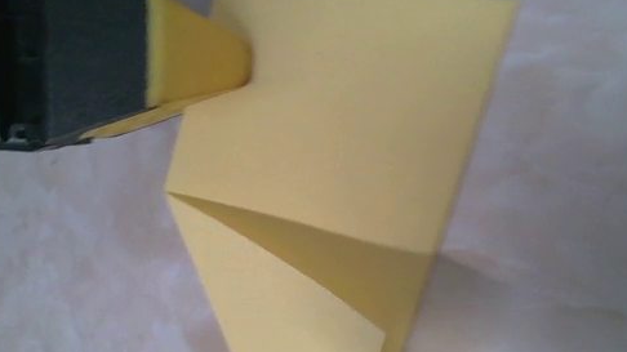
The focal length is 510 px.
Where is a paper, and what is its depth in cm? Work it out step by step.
Pixel: (315, 179)
Endpoints: (168, 193), (430, 268)
Size in pixels = √((430 - 168)² + (268 - 193)²) = 273 px
Physical size ≈ 9.9 cm
Depth = focal length × physical size / size in pixels = 510 × 9.9 / 273 = 18.5 cm
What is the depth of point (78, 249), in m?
0.27
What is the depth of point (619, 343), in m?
0.13
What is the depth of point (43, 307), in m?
0.28
